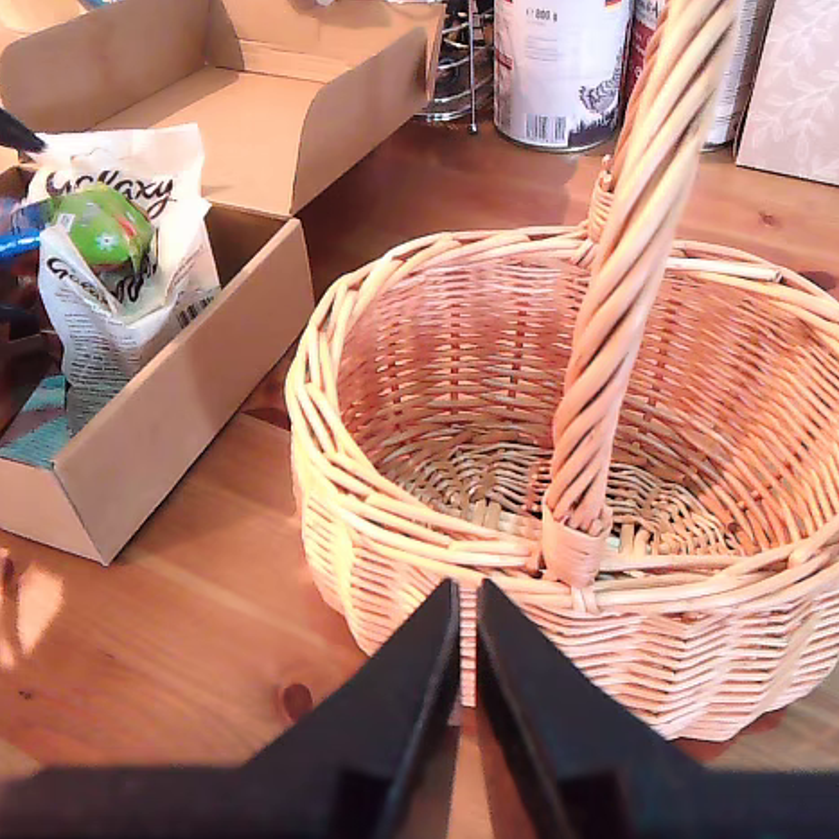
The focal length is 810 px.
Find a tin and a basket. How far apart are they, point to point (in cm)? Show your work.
Tin: pixel (559, 61), depth ≈ 58.7 cm
Basket: pixel (405, 358), depth ≈ 36.2 cm
Gap in the image plane ≈ 25.3 cm
Depth gap = 58.7 - 36.2 = 22.5 cm
Straight-line distance = √(gap in the image plane² + depth gap²) = √(25.3² + 22.5²) = 33.9 cm
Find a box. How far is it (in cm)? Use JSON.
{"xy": [189, 376], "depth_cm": 39.4}
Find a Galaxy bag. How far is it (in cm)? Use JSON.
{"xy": [112, 344], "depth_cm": 38.7}
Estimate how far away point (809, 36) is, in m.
0.53
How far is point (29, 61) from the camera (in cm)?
50.5
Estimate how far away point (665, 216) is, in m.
0.15
